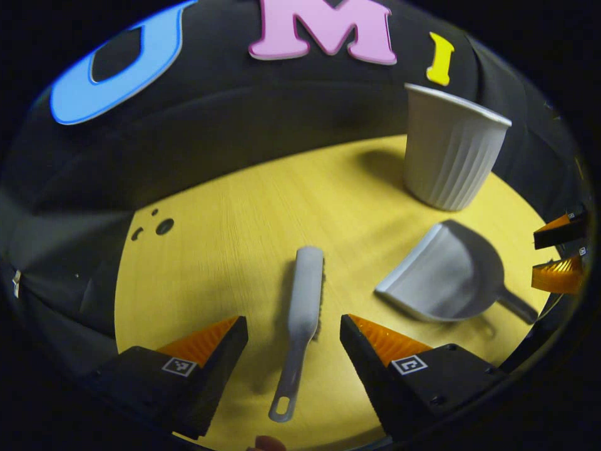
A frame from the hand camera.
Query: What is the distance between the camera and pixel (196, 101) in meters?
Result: 0.245
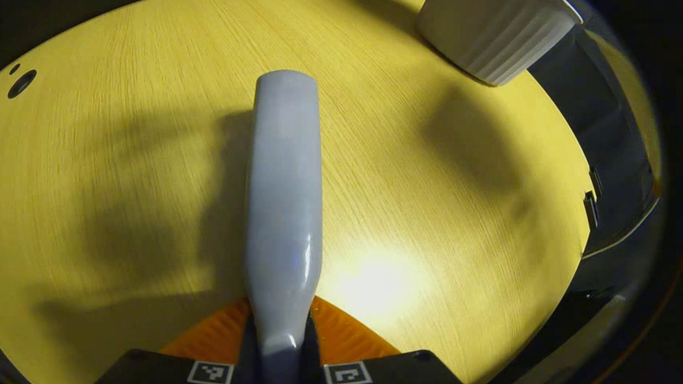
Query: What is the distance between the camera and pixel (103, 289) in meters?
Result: 0.081
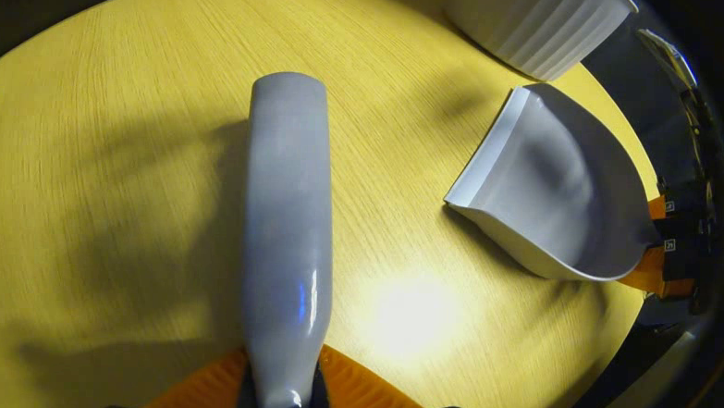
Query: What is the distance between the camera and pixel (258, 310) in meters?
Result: 0.093
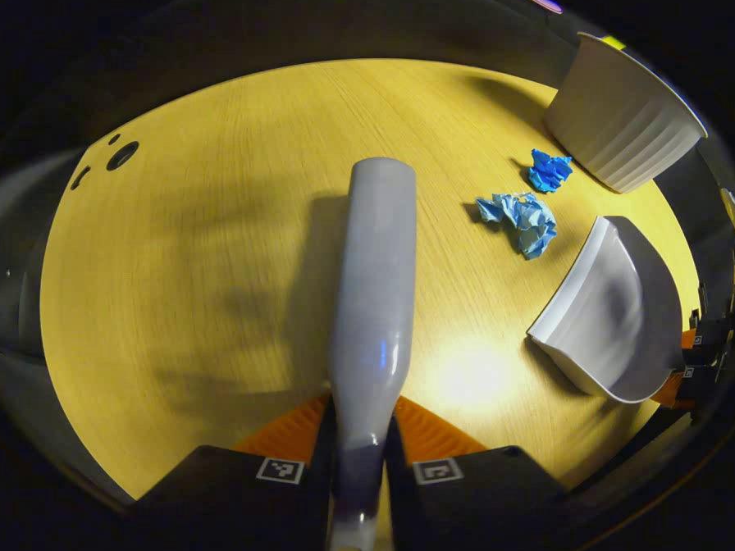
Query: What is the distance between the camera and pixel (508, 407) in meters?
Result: 0.144
